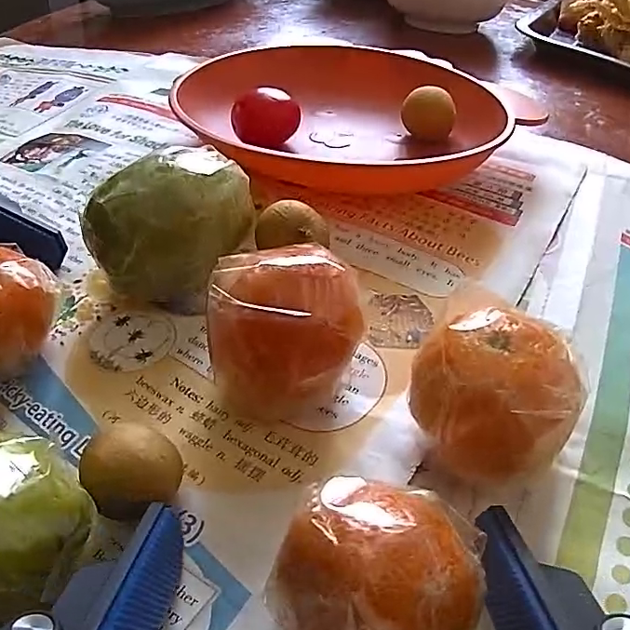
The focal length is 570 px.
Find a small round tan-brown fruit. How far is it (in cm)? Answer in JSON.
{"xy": [288, 221], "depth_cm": 17.2}
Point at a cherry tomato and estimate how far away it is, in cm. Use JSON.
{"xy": [263, 115], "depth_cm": 22.3}
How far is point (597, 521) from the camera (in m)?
0.126
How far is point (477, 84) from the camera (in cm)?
24.0
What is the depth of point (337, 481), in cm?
10.3
